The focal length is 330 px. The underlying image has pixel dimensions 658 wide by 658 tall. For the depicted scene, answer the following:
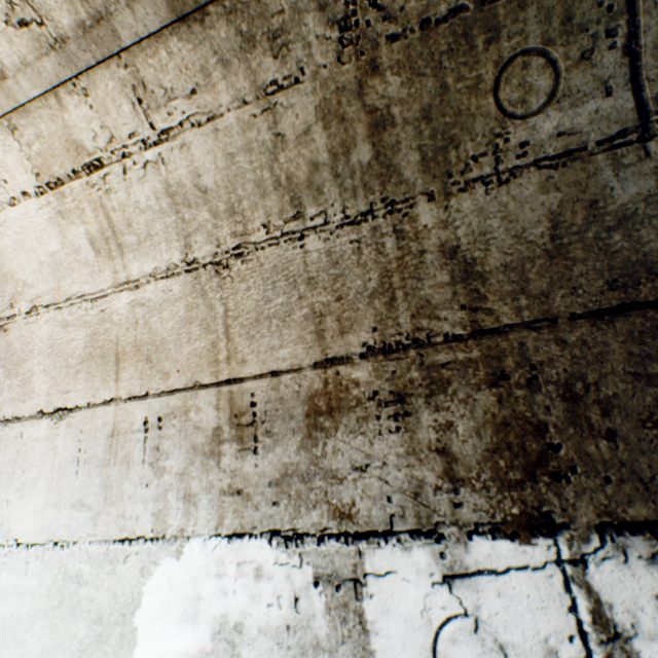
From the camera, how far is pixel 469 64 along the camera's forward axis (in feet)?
2.15

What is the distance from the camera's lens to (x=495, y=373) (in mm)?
631

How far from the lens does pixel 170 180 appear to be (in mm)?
851

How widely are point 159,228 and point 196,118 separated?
0.96 feet

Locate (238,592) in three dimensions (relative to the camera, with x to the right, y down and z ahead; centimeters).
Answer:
(-18, 52, 65)

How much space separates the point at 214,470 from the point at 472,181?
853mm

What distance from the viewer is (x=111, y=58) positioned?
746mm

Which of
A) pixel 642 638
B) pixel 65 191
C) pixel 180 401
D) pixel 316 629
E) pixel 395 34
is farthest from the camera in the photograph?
pixel 65 191

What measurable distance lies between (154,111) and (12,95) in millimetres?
350

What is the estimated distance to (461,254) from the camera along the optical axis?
69 centimetres

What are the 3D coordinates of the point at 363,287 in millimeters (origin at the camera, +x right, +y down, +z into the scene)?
(78, -95, 748)

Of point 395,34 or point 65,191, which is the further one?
point 65,191

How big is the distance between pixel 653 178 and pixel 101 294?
1.33 m

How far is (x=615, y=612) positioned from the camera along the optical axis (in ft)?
1.57

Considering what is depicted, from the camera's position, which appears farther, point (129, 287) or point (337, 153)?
point (129, 287)

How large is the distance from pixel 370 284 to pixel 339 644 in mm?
676

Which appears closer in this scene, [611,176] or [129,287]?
[611,176]

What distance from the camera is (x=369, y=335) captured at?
0.73 m

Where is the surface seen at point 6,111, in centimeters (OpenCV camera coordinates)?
(-81, -54, 82)

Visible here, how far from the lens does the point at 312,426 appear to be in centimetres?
72

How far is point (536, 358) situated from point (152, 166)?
100 cm

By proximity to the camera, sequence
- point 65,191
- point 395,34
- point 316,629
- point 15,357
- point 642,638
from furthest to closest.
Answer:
point 15,357, point 65,191, point 395,34, point 316,629, point 642,638

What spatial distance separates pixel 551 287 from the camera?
63 cm
